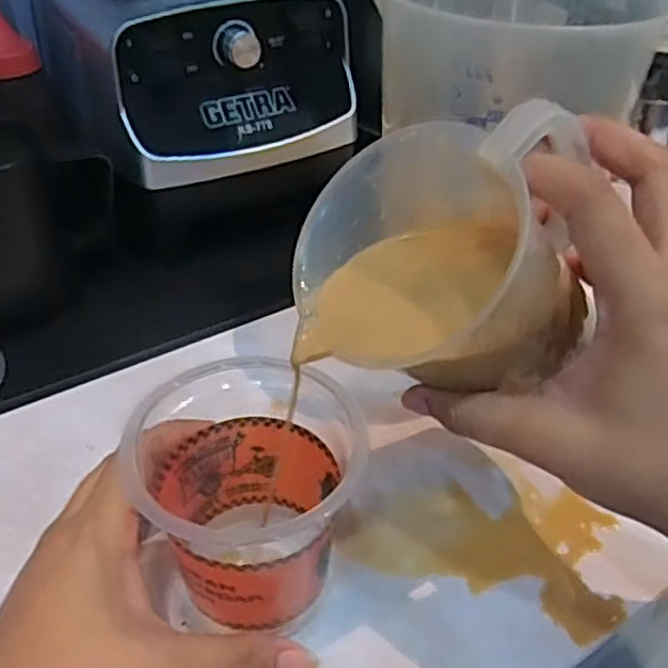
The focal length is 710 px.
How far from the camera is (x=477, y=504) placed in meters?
0.372

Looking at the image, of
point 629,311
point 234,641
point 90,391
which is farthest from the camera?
point 90,391

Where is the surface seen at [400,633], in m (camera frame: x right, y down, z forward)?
(0.030, 0.134, 0.321)

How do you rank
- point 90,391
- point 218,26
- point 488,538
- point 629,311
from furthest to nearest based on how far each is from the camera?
point 218,26
point 90,391
point 488,538
point 629,311

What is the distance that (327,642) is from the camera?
12.40 inches

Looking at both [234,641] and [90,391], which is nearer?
[234,641]

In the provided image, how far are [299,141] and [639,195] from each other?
0.308 metres

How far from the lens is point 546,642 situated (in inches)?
12.48

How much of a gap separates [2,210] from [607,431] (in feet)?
1.208

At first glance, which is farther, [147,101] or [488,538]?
[147,101]

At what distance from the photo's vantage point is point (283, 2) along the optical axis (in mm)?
495

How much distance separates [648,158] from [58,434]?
0.328m

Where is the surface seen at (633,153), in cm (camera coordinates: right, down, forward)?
(10.8, -6.5, 25.8)

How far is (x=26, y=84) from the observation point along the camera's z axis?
482mm

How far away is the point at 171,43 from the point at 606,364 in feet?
1.165

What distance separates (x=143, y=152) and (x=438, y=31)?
0.219 metres

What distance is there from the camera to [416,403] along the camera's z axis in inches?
11.54

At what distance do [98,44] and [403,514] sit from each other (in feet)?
1.130

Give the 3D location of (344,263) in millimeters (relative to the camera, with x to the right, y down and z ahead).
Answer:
(4, -29, 293)

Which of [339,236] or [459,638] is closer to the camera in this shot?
[339,236]

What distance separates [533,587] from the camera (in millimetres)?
337

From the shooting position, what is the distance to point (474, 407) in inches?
10.74

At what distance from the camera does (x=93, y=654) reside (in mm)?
249
